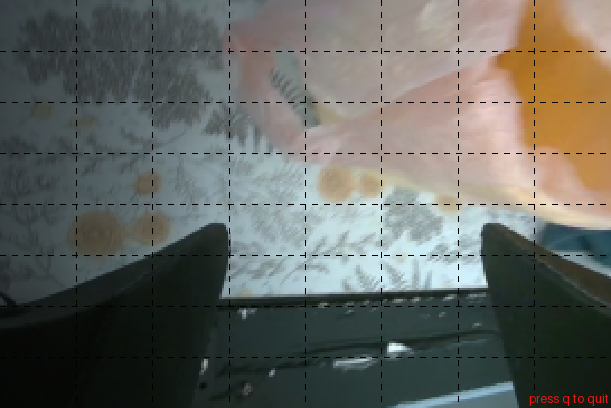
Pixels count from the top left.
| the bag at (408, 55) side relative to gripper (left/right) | right |
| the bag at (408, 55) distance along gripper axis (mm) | 83 |
